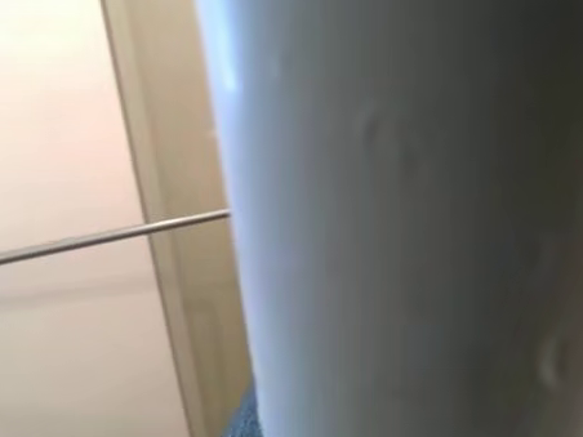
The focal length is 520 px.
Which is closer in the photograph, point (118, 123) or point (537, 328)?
point (537, 328)

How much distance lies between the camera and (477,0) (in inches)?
2.04

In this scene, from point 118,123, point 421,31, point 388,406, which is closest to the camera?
point 421,31

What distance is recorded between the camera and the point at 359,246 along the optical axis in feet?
0.225

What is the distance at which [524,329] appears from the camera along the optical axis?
0.068 m

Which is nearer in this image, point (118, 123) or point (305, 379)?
point (305, 379)

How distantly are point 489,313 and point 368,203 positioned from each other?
0.072ft

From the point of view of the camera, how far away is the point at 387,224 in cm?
6.6

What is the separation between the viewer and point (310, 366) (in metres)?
0.079

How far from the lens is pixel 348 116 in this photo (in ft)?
0.204

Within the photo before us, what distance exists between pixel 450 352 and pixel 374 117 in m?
0.034

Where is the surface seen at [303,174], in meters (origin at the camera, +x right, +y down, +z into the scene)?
(0.002, -0.005, 0.062)

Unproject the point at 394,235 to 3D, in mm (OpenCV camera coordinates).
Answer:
(13, 2, 66)

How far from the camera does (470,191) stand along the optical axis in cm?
6.0

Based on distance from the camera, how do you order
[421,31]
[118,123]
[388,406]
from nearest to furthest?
[421,31], [388,406], [118,123]

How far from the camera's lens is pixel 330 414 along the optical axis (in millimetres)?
80

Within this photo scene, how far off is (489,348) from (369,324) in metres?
0.017

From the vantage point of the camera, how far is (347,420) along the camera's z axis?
0.260 ft

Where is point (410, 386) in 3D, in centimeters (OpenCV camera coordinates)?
(1.7, 2.4, 7.3)

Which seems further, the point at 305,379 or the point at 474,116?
the point at 305,379

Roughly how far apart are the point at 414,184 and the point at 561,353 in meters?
0.034
